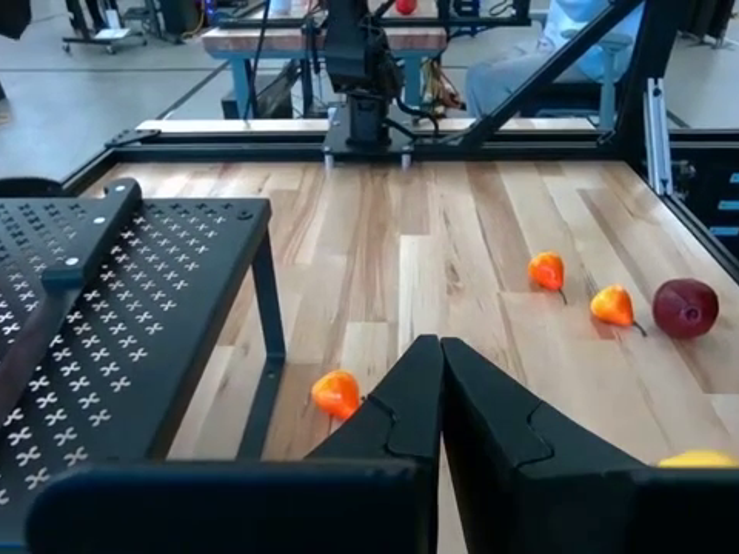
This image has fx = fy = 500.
pixel x=658, y=273 range from camera: 46.6 centimetres
pixel x=473, y=319 range from camera: 42.2 centimetres
pixel x=187, y=323 range from camera: 21.7 centimetres
pixel x=524, y=157 range from camera: 70.2 centimetres
